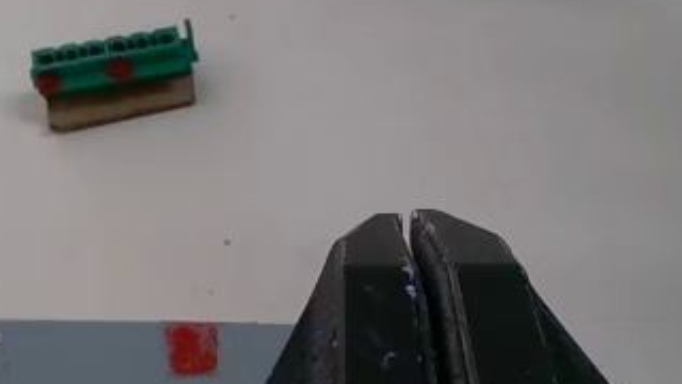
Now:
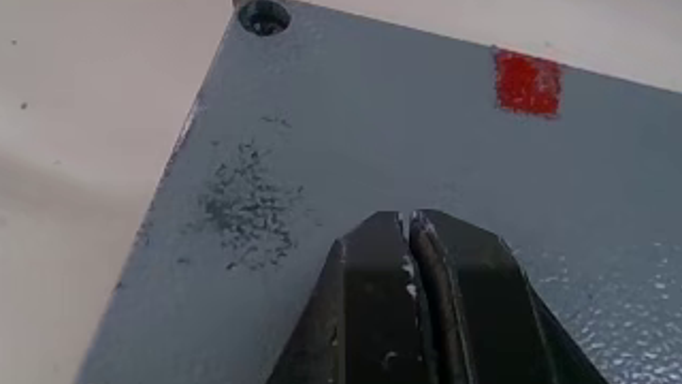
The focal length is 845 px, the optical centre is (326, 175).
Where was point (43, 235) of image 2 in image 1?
out of view
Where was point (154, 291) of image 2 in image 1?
out of view
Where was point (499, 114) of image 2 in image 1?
[173, 381]
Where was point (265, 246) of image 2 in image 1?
out of view
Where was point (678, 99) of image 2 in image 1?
hidden
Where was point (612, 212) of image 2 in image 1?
out of view
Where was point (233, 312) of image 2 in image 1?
out of view
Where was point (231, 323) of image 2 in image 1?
out of view
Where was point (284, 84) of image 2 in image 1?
out of view
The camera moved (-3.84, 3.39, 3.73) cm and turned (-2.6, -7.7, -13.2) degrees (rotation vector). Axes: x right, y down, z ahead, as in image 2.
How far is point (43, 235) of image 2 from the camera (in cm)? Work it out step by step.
In image 1: out of view, so can't triangulate
Estimated depth ≈ 16.4 cm
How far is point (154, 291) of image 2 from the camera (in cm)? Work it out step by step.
In image 1: out of view, so can't triangulate
Estimated depth ≈ 10.1 cm
